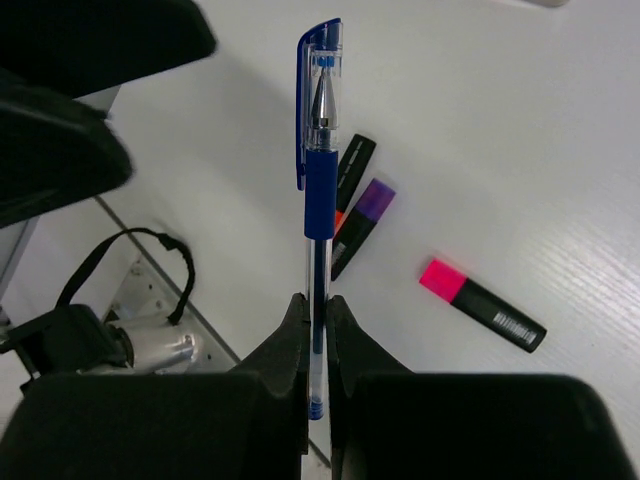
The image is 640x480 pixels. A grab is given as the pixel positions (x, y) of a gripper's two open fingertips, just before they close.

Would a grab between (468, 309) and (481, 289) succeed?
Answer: No

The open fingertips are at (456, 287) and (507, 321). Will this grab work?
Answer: No

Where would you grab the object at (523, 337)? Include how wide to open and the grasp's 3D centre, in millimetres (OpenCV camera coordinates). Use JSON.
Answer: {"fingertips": [[464, 326], [498, 280]], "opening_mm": 48, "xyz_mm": [130, 50, 330]}

